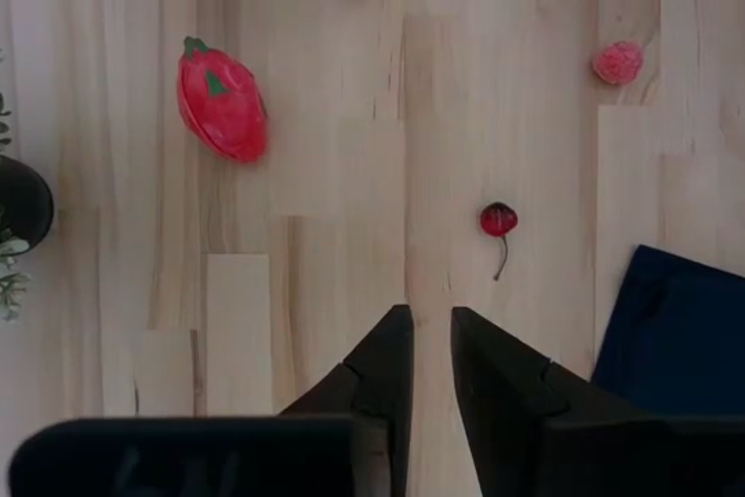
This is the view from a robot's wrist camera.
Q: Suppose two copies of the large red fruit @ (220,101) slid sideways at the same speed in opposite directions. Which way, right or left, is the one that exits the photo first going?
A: left
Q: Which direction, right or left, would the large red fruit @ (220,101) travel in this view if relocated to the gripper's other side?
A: right
